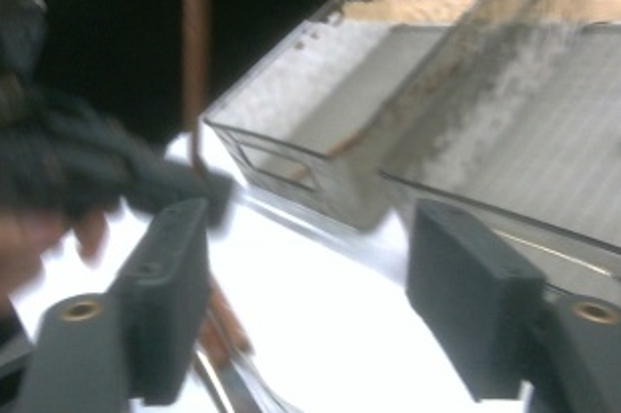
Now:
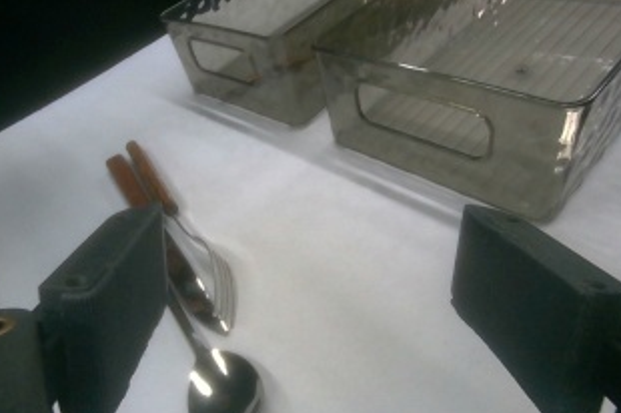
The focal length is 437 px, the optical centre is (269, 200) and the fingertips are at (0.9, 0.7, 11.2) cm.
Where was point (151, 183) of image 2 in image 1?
[220, 317]
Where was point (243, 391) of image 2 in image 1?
out of view
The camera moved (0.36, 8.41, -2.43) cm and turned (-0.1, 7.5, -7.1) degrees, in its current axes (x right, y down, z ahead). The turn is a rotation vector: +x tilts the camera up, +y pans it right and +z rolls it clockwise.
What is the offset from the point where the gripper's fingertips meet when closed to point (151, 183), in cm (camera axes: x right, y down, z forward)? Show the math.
Match in image 1: (220, 317)
Lens distortion: small
With the camera's turn undone = (220, 317) rotated by (0.1, -7.5, 7.1) degrees = (146, 308)
Shift in y = 308 − 183 = 125 px
Pixels from centre = 308 − 200 = 108 px
Depth = (focal length × move down − pixels from centre × move ahead) ÷ shift = (437 × 8.41 − 108 × (-2.43)) ÷ 125 = (3675.17 − (-262.44)) ÷ 125 = 3937.61 ÷ 125 = 31.5 cm
Right of the camera = (x − centre x) × depth ÷ focal length = (151 − 269) × 31.5 ÷ 437 = -8.5 cm
Down from the camera = (y − centre y) × depth ÷ focal length = (183 − 200) × 31.5 ÷ 437 = -1.2 cm
From the fingertips = (right, down, depth) − fingertips = (-8.5, -1.2, 31.5) − (0.9, 0.7, 11.2) = (-9.4, -1.9, 20.3) cm
Between the fingers? no
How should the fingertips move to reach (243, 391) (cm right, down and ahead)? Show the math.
Match in image 1: out of view, so can't triangulate
Depth by eye ≈ 19.1 cm
Right of the camera = (x − centre x) × depth ÷ focal length = (243 − 269) × 19.1 ÷ 437 = -1.1 cm
Down from the camera = (y − centre y) × depth ÷ focal length = (391 − 200) × 19.1 ÷ 437 = 8.3 cm
From the fingertips = (right, down, depth) − fingertips = (-1.1, 8.3, 19.1) − (0.9, 0.7, 11.2) = (-2.0, 7.6, 7.9) cm
Between the fingers? no
